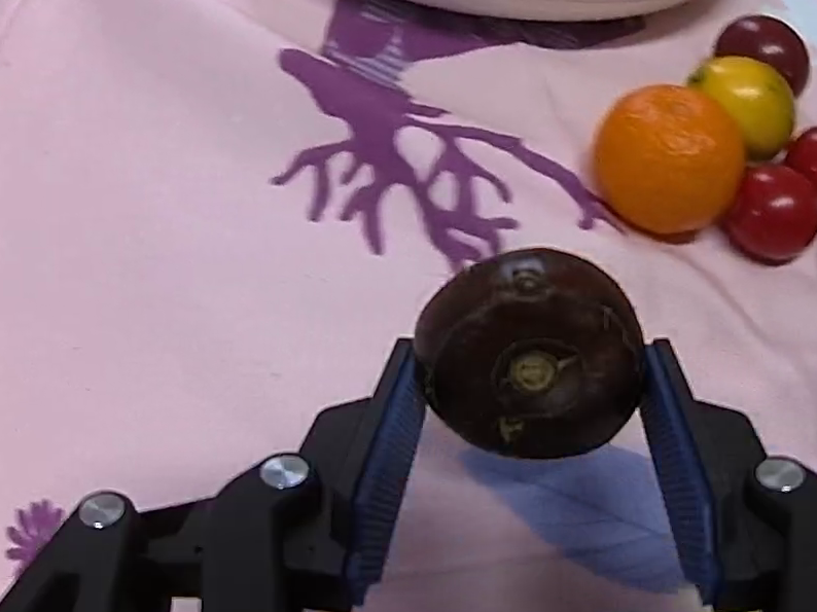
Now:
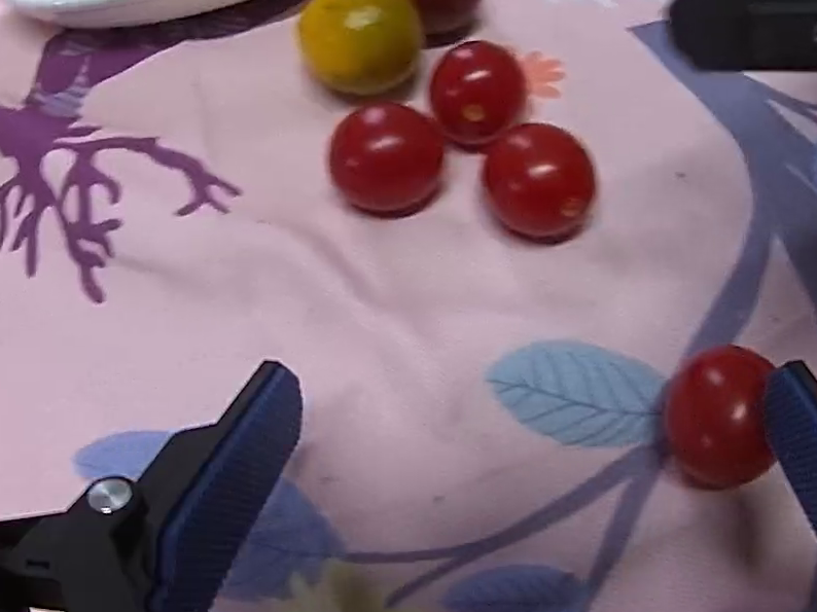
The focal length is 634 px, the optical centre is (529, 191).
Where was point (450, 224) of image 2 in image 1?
[805, 277]
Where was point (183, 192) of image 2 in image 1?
[570, 204]
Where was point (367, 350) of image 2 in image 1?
[759, 376]
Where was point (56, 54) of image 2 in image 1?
[353, 14]
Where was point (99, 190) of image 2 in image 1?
[483, 184]
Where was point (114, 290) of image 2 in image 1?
hidden
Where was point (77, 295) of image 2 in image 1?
hidden
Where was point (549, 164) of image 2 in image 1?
out of view
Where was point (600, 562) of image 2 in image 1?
out of view
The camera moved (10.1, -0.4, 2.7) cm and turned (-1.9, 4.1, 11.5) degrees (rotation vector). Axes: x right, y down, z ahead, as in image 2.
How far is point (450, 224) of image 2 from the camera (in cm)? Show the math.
In image 1: (805, 277)
Lens distortion: too large to triangulate
Estimated depth ≈ 17.1 cm
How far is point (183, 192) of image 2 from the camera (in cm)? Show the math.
In image 1: (570, 204)
Lens distortion: too large to triangulate
Estimated depth ≈ 16.9 cm
